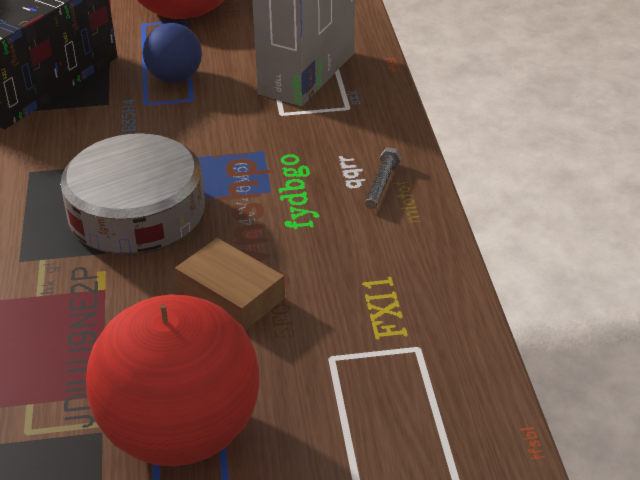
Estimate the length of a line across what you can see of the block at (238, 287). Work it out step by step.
Physical span ≈ 5.7 cm
Opposite edges: (188, 258), (273, 307)
Apparent span = √((273 − 188)² + (307 − 258)²) = 98 px
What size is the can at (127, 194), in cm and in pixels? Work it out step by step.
Physical span ≈ 8.2 cm
Opposite edges: (64, 200), (202, 187)
Apparent span = √((202 − 64)² + (200 − 187)²) = 139 px
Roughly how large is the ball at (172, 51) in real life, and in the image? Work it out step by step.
Physical span ≈ 4.2 cm
Opposite edges: (172, 23), (172, 82)
Apparent span = 82 − 23 = 59 px
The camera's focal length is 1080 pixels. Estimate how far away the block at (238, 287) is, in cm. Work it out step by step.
Depth = focal length × physical span ÷ apparent span = 1080 × 5.7 ÷ 98 = 62.8 cm
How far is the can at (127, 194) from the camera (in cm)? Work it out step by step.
Depth = focal length × physical span ÷ apparent span = 1080 × 8.2 ÷ 139 = 63.7 cm
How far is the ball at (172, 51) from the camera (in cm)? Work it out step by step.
Depth = focal length × physical span ÷ apparent span = 1080 × 4.2 ÷ 59 = 76.9 cm
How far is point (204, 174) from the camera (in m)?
0.71
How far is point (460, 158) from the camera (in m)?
1.95
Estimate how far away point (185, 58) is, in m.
0.77
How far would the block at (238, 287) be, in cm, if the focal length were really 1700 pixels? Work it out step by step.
Depth = focal length × physical span ÷ apparent span = 1700 × 5.7 ÷ 98 = 98.9 cm
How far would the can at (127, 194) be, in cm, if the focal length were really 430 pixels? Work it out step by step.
Depth = focal length × physical span ÷ apparent span = 430 × 8.2 ÷ 139 = 25.4 cm
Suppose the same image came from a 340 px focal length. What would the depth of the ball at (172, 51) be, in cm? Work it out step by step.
Depth = focal length × physical span ÷ apparent span = 340 × 4.2 ÷ 59 = 24.2 cm
